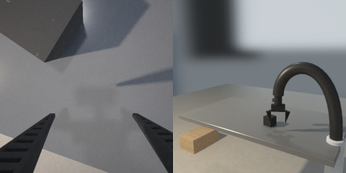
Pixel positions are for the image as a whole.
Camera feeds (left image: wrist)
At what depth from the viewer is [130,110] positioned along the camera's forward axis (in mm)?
178

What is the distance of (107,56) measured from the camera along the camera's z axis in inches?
5.92

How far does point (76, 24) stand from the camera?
11.3 cm

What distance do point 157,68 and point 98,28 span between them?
0.101 m

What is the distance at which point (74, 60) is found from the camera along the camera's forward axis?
0.497 ft

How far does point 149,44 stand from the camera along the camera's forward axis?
0.482 feet

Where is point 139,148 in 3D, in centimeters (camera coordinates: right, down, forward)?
(9.6, 11.0, 20.2)

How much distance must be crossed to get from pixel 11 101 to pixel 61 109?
76 mm

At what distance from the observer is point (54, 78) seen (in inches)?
6.23

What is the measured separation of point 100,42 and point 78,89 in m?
0.072

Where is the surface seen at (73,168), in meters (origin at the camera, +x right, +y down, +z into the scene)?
(-0.174, 1.066, 1.487)

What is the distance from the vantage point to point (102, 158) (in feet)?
0.682

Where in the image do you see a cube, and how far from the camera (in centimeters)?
(34, 13), 8.3 centimeters

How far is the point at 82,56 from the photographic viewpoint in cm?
15.0
